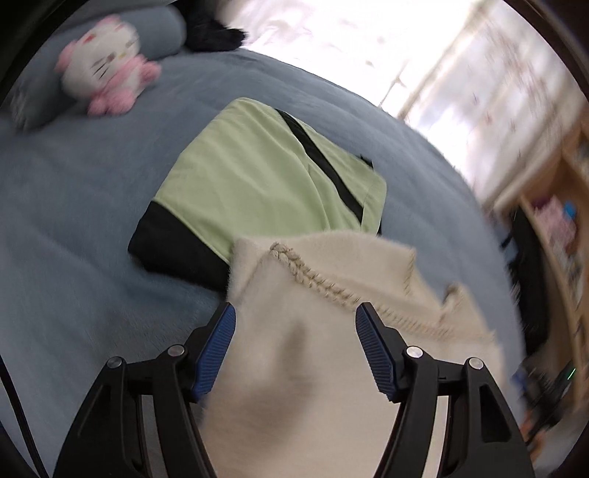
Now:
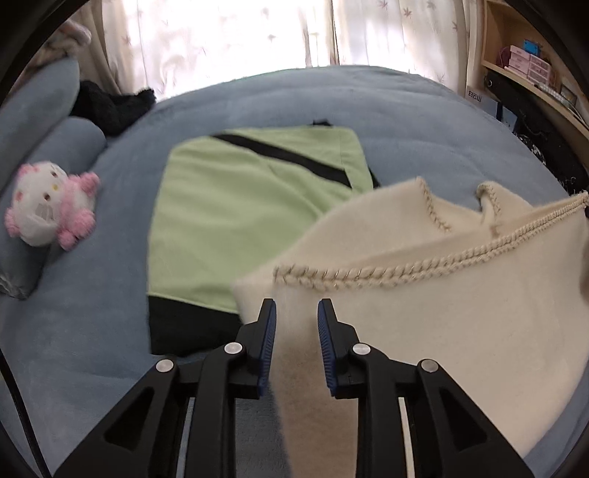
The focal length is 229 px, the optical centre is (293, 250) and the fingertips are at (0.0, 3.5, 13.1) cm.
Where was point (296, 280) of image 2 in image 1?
[287, 261]
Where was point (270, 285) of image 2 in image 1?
[265, 253]
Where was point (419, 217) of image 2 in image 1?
[397, 275]
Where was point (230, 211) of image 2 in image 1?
[262, 179]
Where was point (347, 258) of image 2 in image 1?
[331, 270]
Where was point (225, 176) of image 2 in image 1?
[273, 149]
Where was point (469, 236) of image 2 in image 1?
[423, 311]
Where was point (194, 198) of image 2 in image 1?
[239, 149]
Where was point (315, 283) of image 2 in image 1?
[298, 272]
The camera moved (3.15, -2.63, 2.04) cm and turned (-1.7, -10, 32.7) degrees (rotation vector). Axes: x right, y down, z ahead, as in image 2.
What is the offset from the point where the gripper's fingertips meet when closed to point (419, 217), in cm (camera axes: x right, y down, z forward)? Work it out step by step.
Same point in image 1: (397, 275)
Lens distortion: too large to triangulate
Depth by eye ~ 21.5 cm
Right of the camera ~ 13.4 cm
Down from the camera ~ -3.6 cm
From the fingertips = (right, down, depth) - fingertips = (13.4, -3.6, 21.5) - (0.0, 3.5, 13.1) = (13.4, -7.1, 8.4) cm
Between the fingers? no
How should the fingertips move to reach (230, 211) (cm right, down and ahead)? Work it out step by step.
Same point in image 1: (262, 179)
Lens distortion: small
With the camera's turn undone = (262, 179) rotated by (1.7, 10, -32.7) degrees = (265, 190)
Parallax in x = 265 - 230 = 35 px
Pixels from centre = 265 - 293 = -28 px
Depth = (focal length * move right - pixels from centre * move ahead) / parallax = (229 * 3.15 - (-28) * 2.04) / 35 = (721.35 - (-57.12)) / 35 = 778.47 / 35 = 22.2 cm
Right of the camera ~ -6.3 cm
Down from the camera ~ -4.0 cm
From the fingertips = (right, down, depth) - fingertips = (-6.3, -4.0, 22.2) - (0.0, 3.5, 13.1) = (-6.3, -7.5, 9.1) cm
Between the fingers? no
